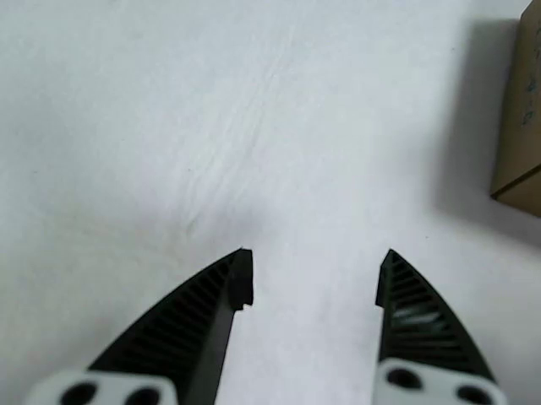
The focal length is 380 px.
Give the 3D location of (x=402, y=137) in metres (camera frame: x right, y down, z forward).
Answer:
(0.074, -0.037, 0.215)

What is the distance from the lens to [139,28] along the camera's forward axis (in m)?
0.225

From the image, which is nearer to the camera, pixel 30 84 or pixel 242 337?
pixel 242 337

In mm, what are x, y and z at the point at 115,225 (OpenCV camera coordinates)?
(-73, 11, 179)

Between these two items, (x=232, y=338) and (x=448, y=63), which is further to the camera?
(x=448, y=63)

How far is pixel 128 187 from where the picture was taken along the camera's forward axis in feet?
0.612

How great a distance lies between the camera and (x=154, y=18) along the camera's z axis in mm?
229

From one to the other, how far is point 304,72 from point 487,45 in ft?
0.417

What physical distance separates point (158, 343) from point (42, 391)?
0.024m

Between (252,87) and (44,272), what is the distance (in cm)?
14.0

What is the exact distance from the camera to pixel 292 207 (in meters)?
0.192

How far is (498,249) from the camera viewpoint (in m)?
0.195

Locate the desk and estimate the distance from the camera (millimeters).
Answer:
(211, 126), 204 millimeters

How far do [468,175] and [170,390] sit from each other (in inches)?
7.67

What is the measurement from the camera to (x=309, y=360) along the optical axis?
0.165 m

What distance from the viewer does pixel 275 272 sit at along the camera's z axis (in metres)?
0.178

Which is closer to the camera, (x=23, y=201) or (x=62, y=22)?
(x=23, y=201)

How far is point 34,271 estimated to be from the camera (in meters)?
0.167
